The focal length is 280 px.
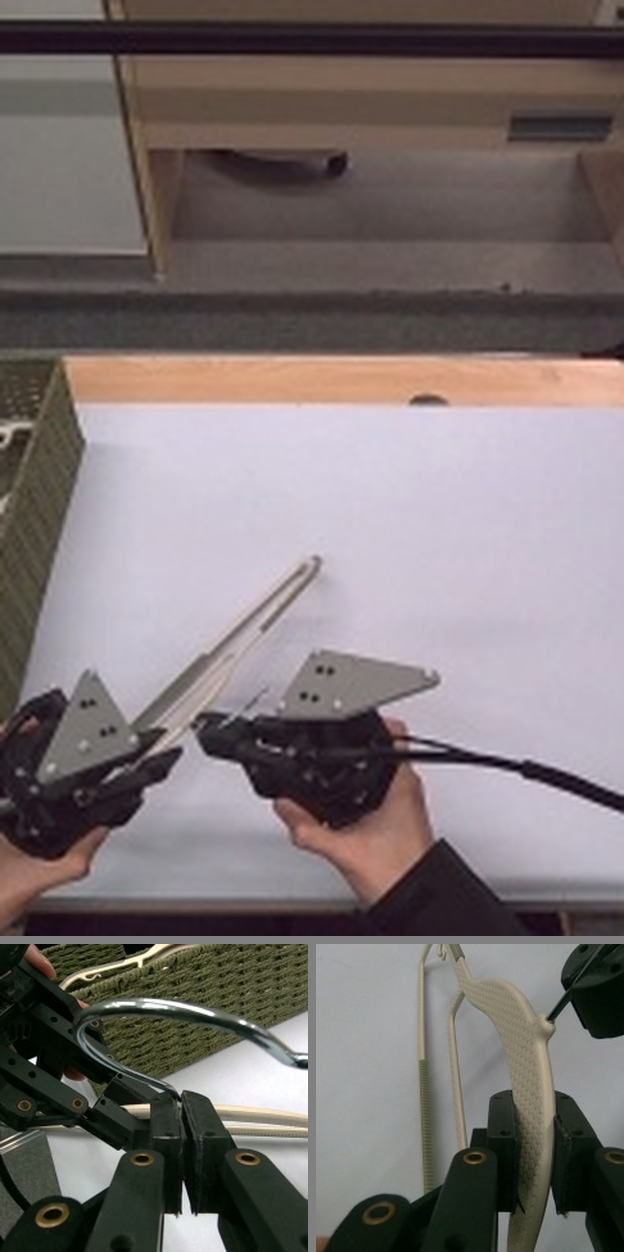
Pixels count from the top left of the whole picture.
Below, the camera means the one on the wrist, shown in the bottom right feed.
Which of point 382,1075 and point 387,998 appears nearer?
point 382,1075

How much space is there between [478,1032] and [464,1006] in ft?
0.119

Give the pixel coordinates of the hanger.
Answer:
(529,1066)

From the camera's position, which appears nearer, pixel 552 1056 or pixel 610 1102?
pixel 610 1102

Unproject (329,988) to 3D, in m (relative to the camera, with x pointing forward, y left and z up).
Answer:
(0.300, 0.142, 0.112)

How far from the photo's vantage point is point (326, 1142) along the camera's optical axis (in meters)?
0.212

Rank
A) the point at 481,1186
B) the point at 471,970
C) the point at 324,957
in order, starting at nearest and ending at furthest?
the point at 481,1186
the point at 471,970
the point at 324,957

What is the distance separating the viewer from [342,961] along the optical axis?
12.58 inches

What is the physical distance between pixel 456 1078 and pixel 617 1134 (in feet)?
0.398

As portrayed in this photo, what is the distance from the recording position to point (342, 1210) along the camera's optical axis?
18.6 centimetres

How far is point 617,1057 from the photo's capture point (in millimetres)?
199

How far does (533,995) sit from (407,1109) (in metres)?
0.147

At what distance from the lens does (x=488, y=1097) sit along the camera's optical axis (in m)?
0.204

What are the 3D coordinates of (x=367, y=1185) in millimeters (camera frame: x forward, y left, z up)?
(190, 66, -58)

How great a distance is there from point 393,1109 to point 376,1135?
0.022 m

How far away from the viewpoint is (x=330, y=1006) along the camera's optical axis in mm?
285

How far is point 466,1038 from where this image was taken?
235mm

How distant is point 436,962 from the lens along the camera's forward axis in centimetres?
29.1
